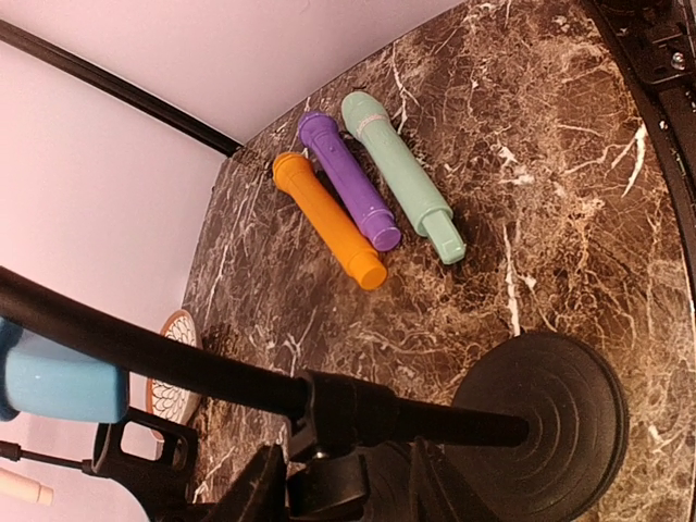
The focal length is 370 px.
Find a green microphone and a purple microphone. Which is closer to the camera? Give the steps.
Green microphone: at (365, 119), depth ≈ 34.3 cm
Purple microphone: at (318, 129), depth ≈ 40.6 cm
Compare the depths: 34.3 < 40.6
Closer to the camera: green microphone
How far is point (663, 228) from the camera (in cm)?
15.8
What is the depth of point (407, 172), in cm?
29.2
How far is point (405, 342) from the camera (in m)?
0.274
